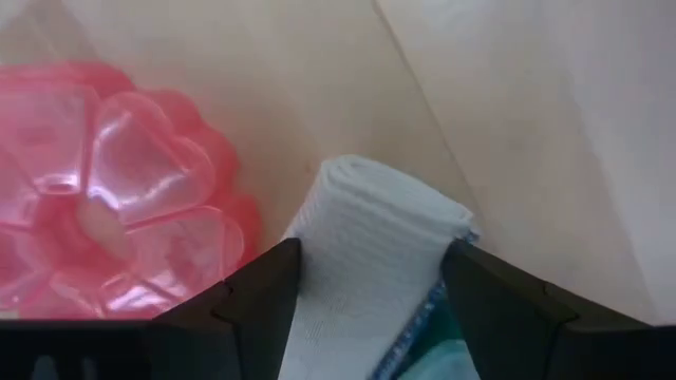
Prompt: Can you tell me which is farther away, point (177, 70) or the beige roll near (369, 248)?
Response: point (177, 70)

Prompt: Tell me how far into the scene point (99, 93) sits, measured from the camera.
Response: 4.4 in

Prompt: Is point (370, 271) nearer to the camera than point (643, 312), or the other way round?
Response: point (370, 271)

